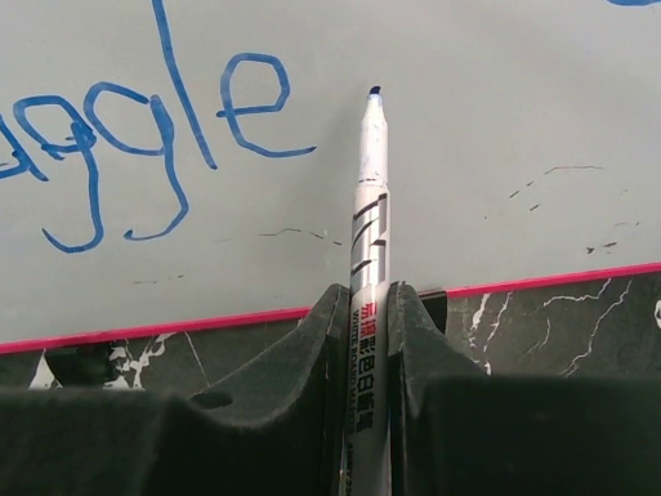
Is the distance from the camera to point column 572, row 258 smaller than the distance from the camera to point column 568, row 115? Yes or no?
no

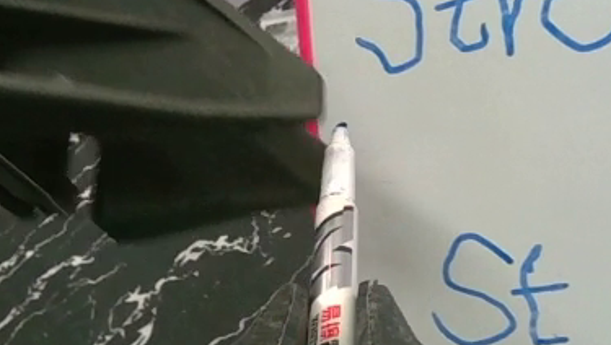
Is the distance from the camera to point column 238, row 183 smaller than the distance from the camera to point column 414, row 5? Yes or no?
yes

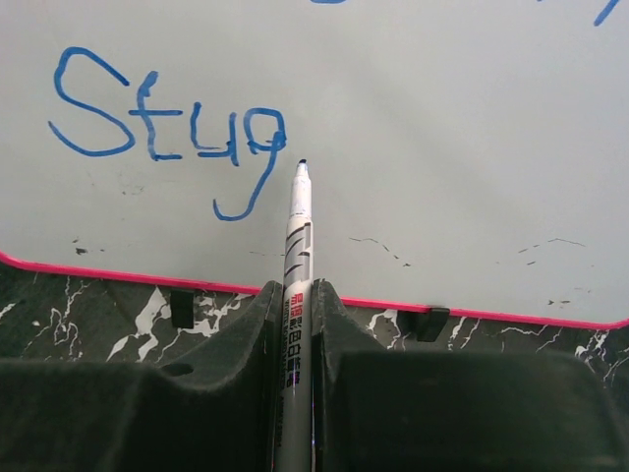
Is the distance from the camera to point column 99, row 174 smaller than the distance from the camera to point column 76, row 260? Yes or no?
yes

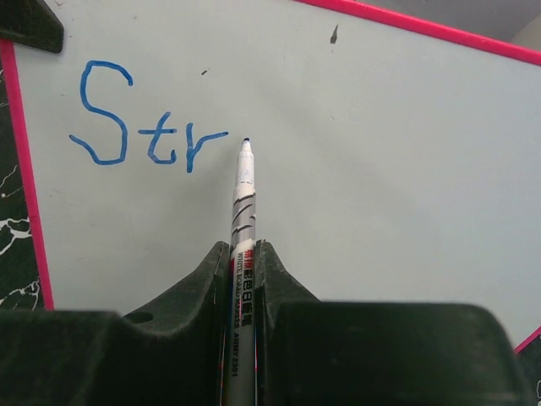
Is the distance from the camera to point column 478, row 283 smaller than the distance from the camera to point column 24, row 177? Yes or no?
no

